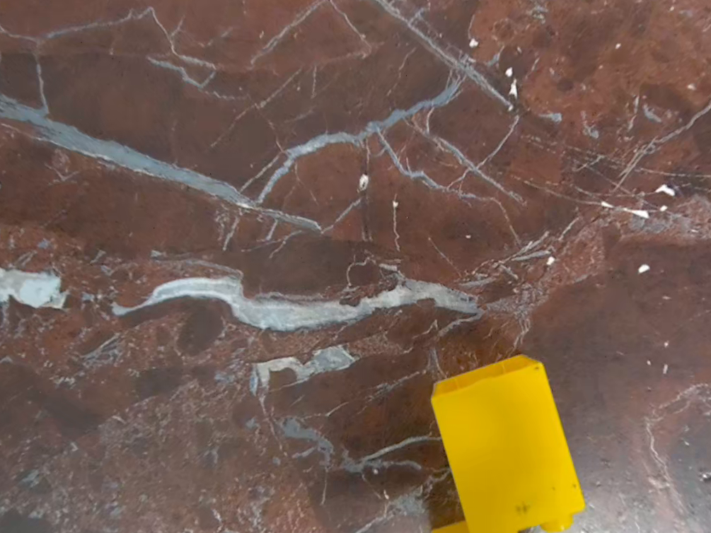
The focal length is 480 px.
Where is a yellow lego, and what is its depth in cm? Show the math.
Position in the image: (496, 416)
Edges: (451, 469), (564, 435)
Size in the image = √((564 − 451)² + (469 − 435)²) = 118 px
Physical size ≈ 3.1 cm
Distance = focal length × physical size / size in the image = 480 × 3.1 / 118 = 12.6 cm
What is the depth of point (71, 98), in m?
0.17
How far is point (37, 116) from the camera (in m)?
0.17
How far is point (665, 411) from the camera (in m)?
0.16
